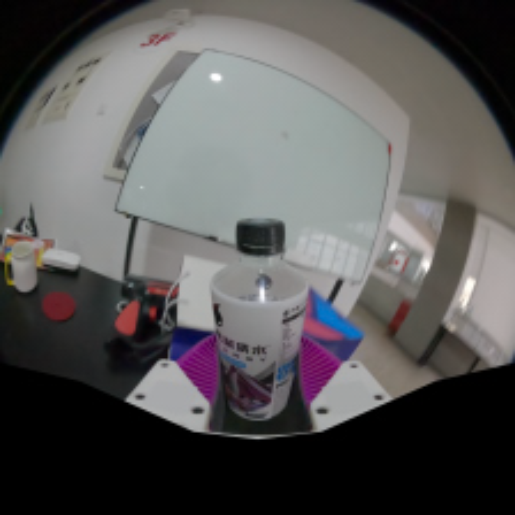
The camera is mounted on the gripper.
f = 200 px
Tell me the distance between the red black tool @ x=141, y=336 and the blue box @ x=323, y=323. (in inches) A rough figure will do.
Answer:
around 14 inches
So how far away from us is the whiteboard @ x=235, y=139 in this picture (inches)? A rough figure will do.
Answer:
around 27 inches
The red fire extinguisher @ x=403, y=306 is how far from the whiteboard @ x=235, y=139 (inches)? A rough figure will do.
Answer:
around 160 inches
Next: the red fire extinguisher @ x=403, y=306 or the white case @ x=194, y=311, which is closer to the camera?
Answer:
the white case
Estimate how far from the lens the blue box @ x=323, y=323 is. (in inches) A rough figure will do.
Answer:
around 16 inches
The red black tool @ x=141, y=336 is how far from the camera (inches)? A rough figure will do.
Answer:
around 11 inches
